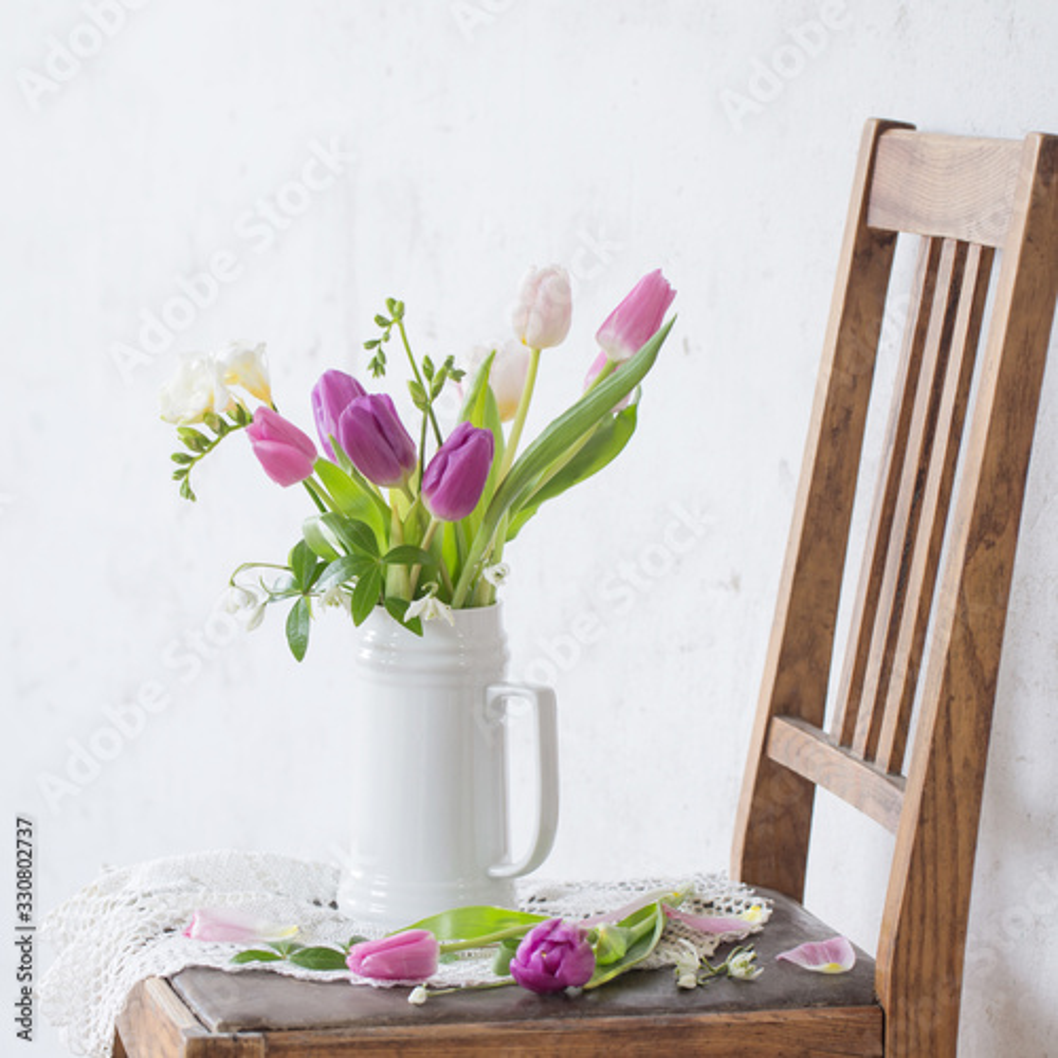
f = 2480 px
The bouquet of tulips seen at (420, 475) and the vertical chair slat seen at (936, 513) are thirty centimetres apart.
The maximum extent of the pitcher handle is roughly ten centimetres.
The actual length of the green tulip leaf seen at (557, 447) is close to twenty centimetres.
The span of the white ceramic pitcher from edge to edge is twelve centimetres.
